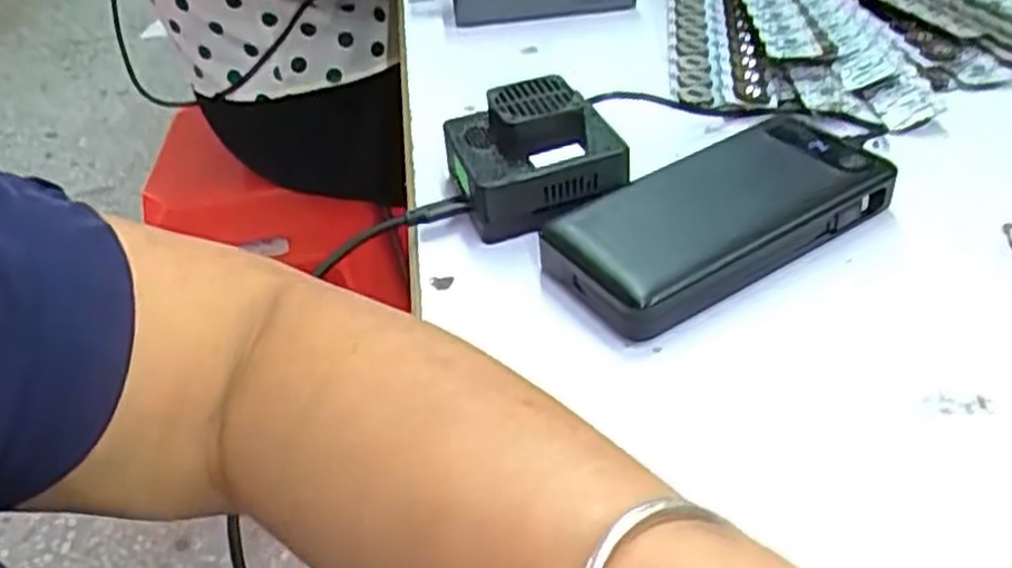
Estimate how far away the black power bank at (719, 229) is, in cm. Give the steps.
Edge pixels: (573, 295), (866, 150)
Physical size: about 15.0 cm
Apparent size = sqrt((866 - 573)^2 + (295 - 150)^2) = 327 px
Focal length: about 850 px
Distance from the camera = focal length * physical size / apparent size = 850 * 15.0 / 327 = 39.0 cm
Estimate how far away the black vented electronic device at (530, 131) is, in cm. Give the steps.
Edge pixels: (473, 225), (627, 145)
Physical size: about 8.8 cm
Apparent size = sqrt((627 - 473)^2 + (225 - 145)^2) = 174 px
Distance from the camera = focal length * physical size / apparent size = 850 * 8.8 / 174 = 43.0 cm
